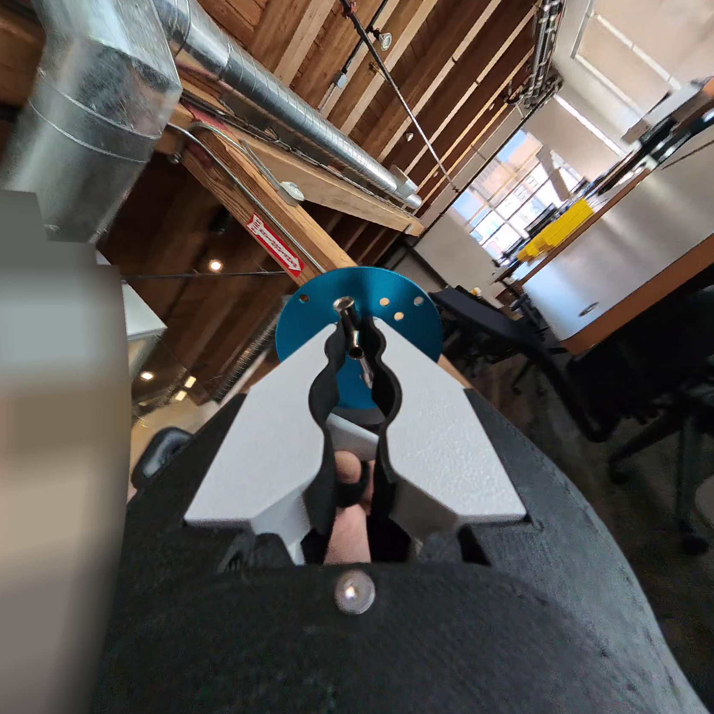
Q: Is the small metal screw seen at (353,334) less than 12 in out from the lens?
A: Yes.
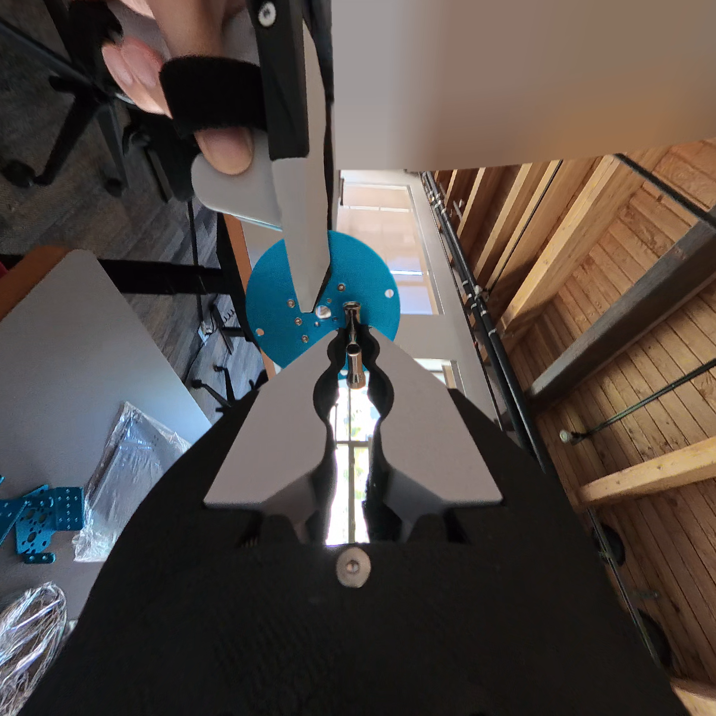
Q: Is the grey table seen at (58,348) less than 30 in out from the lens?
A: Yes.
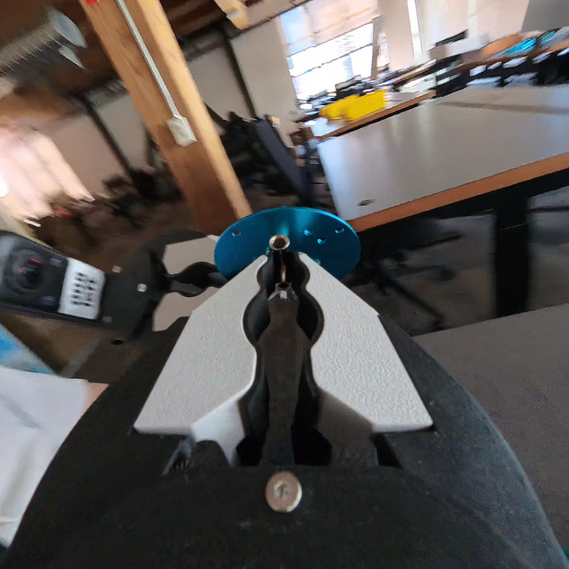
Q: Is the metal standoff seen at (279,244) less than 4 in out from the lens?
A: No.
